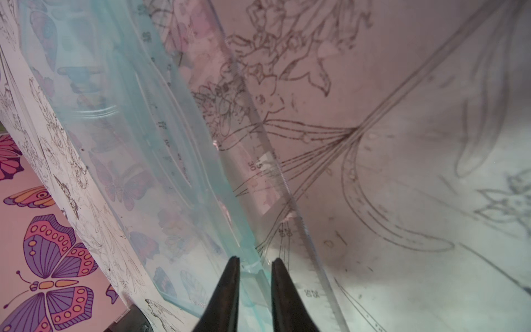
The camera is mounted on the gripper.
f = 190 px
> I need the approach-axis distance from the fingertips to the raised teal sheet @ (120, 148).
91 millimetres along the approach axis.
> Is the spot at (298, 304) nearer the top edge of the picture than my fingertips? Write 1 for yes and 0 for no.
0.
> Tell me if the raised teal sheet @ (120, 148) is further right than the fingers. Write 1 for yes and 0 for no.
0
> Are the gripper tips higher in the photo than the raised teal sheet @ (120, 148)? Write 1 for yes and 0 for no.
0.
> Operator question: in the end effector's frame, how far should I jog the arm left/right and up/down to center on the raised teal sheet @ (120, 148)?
It's 121 millimetres to the left and 23 millimetres up in the gripper's frame.
